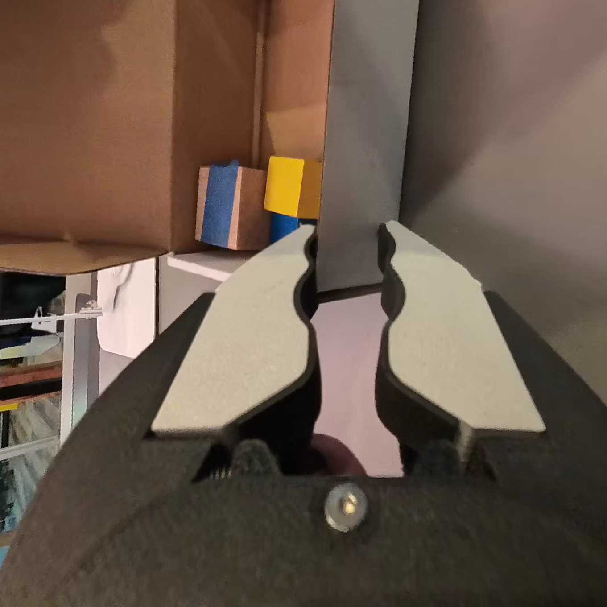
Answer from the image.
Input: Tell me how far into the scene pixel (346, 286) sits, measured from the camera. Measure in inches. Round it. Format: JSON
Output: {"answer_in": 5}
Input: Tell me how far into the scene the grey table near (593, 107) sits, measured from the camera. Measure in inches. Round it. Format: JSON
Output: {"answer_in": 4}
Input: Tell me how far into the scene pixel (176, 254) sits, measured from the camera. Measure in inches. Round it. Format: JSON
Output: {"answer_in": 8}
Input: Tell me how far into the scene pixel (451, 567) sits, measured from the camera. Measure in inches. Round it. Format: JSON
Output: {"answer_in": 2}
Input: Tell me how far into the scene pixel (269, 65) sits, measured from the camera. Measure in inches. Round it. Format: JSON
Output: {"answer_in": 8}
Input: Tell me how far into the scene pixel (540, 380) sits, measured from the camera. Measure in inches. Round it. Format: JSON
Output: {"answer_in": 3}
